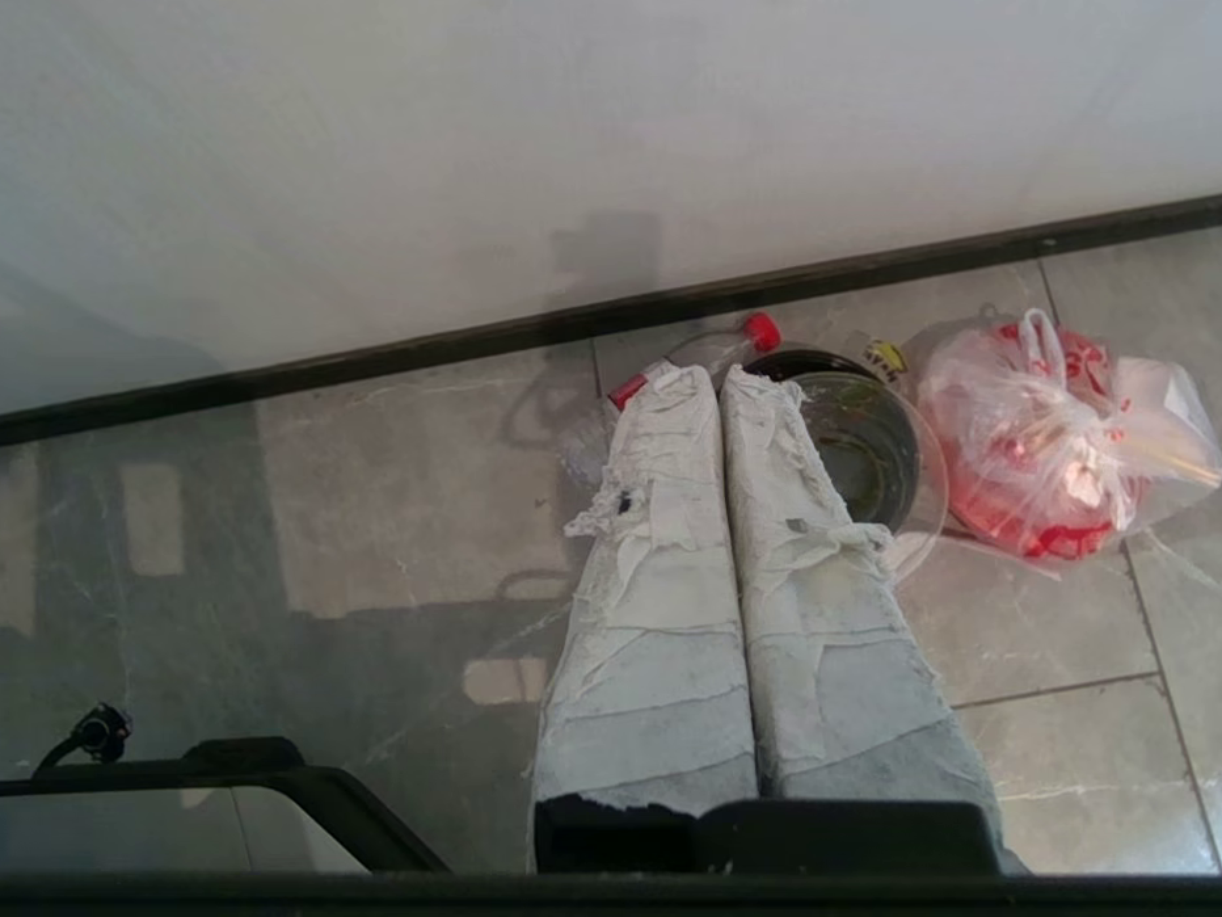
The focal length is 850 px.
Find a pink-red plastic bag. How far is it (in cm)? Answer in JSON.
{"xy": [1073, 427], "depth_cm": 60.8}
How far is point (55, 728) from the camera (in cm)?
70.3
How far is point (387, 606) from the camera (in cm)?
71.5
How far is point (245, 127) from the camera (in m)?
0.442
